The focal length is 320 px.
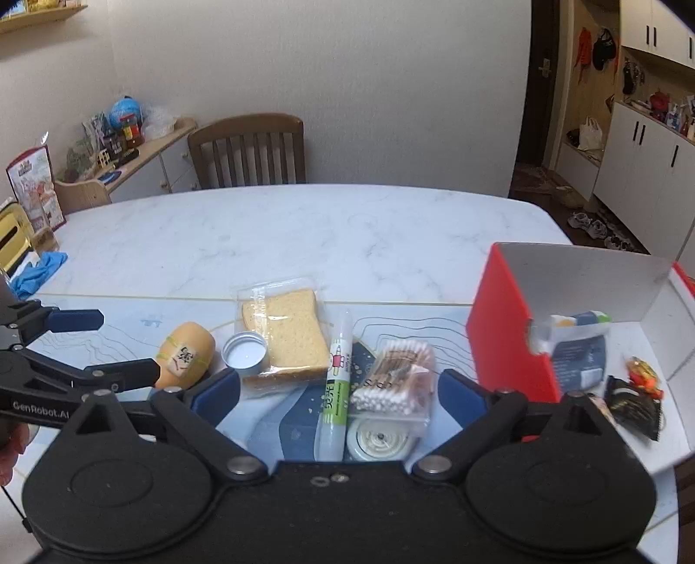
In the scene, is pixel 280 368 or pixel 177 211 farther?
pixel 177 211

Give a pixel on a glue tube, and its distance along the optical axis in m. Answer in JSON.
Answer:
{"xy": [337, 382], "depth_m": 0.244}

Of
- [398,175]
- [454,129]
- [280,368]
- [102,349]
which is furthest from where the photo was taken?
[398,175]

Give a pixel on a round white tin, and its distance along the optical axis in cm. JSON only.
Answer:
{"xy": [380, 441], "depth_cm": 22.7}

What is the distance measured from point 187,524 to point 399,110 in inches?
48.56

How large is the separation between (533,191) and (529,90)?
96.5 cm

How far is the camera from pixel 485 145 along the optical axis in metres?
1.079

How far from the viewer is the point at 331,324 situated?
33.3 centimetres

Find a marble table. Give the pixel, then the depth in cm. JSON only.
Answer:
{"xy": [304, 226], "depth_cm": 47.1}

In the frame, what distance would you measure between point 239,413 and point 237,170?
43.76 inches

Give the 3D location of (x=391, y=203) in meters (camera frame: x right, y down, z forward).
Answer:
(0.082, -0.153, 0.510)

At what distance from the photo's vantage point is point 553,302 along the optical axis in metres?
0.283

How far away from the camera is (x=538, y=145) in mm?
2367

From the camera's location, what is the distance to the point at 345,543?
3.7cm

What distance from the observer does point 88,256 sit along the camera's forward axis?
18.41 inches

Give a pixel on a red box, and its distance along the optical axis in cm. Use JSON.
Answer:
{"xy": [500, 339], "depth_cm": 23.0}

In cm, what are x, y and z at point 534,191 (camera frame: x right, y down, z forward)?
(156.7, -85.6, 217.7)

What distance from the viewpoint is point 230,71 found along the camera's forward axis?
0.912 meters

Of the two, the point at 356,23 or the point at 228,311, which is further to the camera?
the point at 356,23

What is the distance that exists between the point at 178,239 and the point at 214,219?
7.1 centimetres

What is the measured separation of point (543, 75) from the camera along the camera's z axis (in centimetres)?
188.8
